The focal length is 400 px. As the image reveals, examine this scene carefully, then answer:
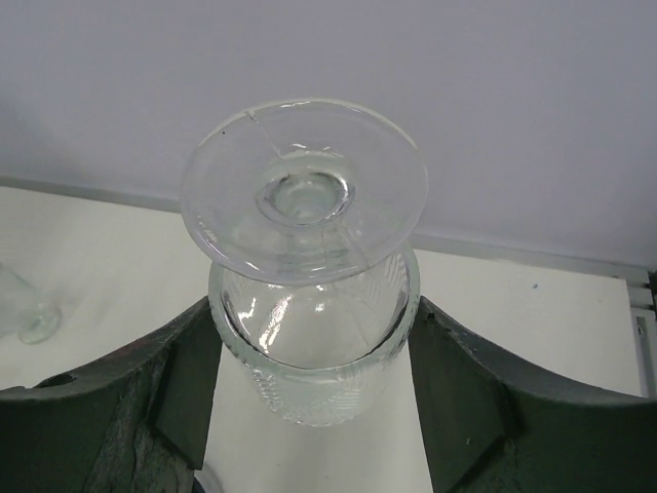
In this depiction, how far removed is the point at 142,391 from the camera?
7.5 cm

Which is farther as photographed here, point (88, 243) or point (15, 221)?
point (15, 221)

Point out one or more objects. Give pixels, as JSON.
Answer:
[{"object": "wine glass", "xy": [308, 267]}]

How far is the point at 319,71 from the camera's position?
16.08 inches

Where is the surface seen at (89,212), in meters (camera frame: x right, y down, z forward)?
(-0.399, -0.063, 0.667)

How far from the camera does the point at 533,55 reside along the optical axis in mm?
338

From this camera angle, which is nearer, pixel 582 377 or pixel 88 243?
pixel 582 377

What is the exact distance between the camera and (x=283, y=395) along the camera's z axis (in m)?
0.132

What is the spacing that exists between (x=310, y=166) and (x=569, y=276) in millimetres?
467

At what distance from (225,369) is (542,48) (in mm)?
449

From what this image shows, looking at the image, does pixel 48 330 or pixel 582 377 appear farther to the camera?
pixel 48 330

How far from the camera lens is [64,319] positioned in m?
0.541

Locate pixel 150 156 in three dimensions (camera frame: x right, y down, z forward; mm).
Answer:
(-269, -141, 604)

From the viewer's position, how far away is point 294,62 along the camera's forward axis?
1.341ft

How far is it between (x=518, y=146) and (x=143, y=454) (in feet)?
1.411

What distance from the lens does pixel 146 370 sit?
3.19 inches

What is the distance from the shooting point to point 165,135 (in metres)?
0.555

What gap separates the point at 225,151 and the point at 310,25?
0.318 metres
